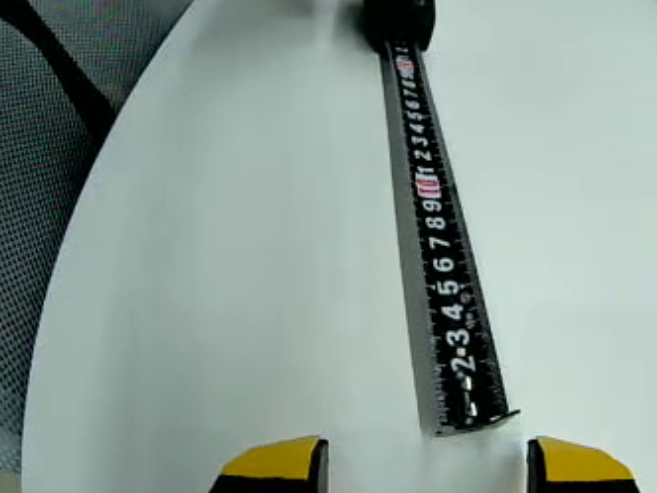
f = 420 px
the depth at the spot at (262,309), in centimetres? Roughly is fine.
17

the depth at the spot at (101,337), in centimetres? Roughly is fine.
17

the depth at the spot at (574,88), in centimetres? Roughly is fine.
22

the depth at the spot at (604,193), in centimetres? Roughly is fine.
18

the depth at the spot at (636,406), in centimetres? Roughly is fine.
12

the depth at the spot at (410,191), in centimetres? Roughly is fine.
18

